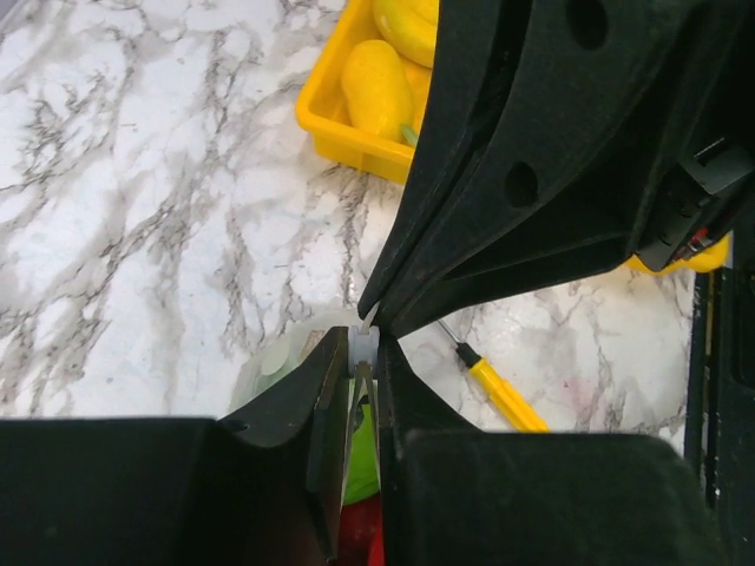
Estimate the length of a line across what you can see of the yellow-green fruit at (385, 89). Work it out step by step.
True size ≈ 5.6 cm
Endpoints: (347, 100), (408, 84)
Size in pixels = sqrt((408 - 347)^2 + (100 - 84)^2) = 63 px
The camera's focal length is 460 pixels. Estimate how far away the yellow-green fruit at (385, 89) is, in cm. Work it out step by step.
Depth = focal length * true size / size in pixels = 460 * 5.6 / 63 = 40.9 cm
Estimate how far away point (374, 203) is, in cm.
42.2
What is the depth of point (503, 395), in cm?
36.0
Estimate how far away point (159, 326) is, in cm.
36.4
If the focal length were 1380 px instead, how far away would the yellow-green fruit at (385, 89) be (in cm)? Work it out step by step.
Depth = focal length * true size / size in pixels = 1380 * 5.6 / 63 = 122.7 cm
